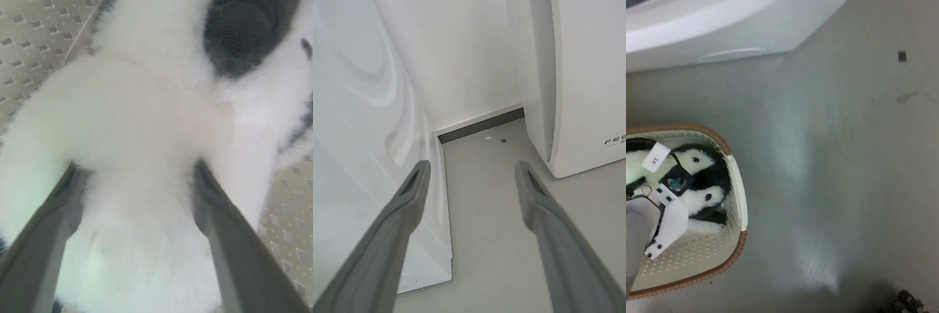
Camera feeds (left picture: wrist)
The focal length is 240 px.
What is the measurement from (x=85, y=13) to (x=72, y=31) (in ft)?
0.049

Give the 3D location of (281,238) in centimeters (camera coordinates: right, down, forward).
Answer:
(9.0, 6.0, 17.9)

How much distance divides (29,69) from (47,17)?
38 millimetres

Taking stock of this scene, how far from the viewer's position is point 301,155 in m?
0.192

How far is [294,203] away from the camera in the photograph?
182 millimetres

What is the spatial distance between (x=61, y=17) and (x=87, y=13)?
0.027 m

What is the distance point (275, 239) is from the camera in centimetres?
18.3

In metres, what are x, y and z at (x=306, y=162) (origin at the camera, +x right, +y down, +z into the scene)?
(0.113, 0.004, 0.188)

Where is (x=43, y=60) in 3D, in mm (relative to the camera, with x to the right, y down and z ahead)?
(-78, -66, 157)

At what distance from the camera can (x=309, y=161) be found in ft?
0.609

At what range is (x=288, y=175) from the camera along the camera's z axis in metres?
0.197

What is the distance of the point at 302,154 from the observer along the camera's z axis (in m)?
0.191

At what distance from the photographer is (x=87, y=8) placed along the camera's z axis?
15.5 centimetres

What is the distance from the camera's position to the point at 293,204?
0.600 ft

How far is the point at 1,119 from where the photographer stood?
0.517 ft
